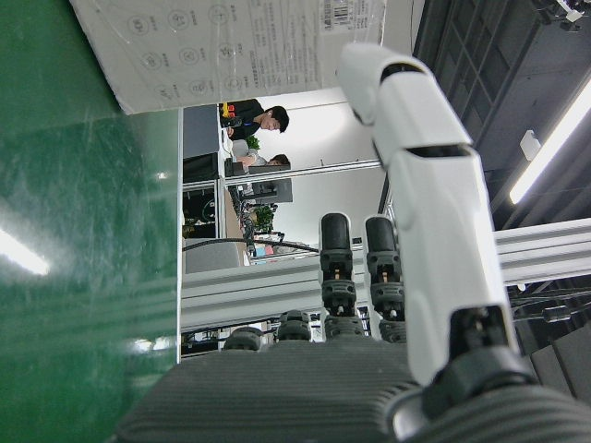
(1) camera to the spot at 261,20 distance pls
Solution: approximately 9.3 inches
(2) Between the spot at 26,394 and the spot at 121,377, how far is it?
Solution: approximately 3.1 inches
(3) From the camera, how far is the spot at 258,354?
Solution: approximately 4.2 inches
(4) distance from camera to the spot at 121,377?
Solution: approximately 8.7 inches
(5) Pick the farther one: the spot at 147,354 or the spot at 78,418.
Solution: the spot at 147,354
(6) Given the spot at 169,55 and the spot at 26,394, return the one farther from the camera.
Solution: the spot at 169,55
